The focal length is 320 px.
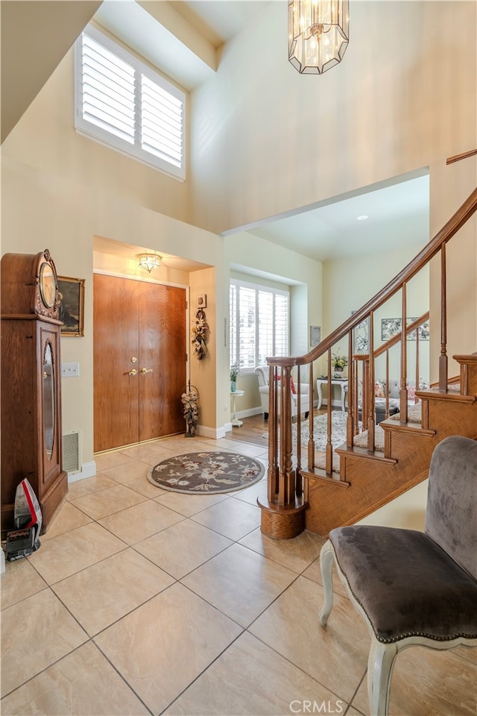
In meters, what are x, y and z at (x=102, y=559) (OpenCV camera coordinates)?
(-0.86, 1.27, 2.05)

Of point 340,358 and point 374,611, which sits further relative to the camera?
point 340,358

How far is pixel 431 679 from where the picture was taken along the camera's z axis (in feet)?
4.23

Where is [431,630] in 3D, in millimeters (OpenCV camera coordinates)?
(616, 868, 1035)

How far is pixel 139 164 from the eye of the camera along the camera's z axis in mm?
4332

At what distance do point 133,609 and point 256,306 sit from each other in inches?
220

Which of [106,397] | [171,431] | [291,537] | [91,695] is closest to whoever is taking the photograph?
[91,695]

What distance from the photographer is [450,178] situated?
8.96 feet

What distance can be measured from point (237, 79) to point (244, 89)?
0.24 meters

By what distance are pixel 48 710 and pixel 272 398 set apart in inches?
70.4

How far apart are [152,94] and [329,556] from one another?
5.68 meters

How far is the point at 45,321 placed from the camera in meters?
2.53

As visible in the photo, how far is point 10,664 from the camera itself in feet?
4.45

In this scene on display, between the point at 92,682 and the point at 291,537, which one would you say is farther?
the point at 291,537

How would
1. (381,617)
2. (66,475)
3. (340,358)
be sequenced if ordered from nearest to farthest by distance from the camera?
(381,617)
(66,475)
(340,358)

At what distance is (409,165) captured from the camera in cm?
294

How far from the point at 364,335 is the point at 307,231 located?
246cm

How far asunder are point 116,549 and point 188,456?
181 cm

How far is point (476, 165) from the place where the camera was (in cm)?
259

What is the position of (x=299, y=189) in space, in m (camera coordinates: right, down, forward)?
(0.70, -1.92, 3.70)

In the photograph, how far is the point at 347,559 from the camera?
50.7 inches

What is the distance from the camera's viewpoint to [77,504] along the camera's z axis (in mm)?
2777
